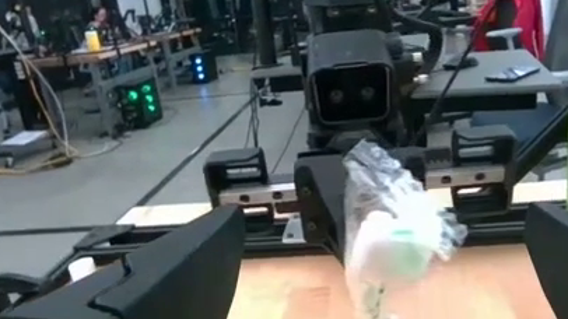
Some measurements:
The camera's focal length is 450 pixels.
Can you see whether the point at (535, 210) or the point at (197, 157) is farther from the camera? the point at (197, 157)
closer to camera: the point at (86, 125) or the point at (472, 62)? the point at (472, 62)
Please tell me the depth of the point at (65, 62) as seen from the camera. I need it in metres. roughly 4.81 metres
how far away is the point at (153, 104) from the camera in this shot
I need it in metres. roughly 5.34 metres
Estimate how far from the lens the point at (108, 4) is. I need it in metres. roughly 5.69 metres
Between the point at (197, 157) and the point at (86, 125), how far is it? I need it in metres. roughly 1.99 metres
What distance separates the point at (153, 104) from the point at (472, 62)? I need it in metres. roughly 4.49 metres
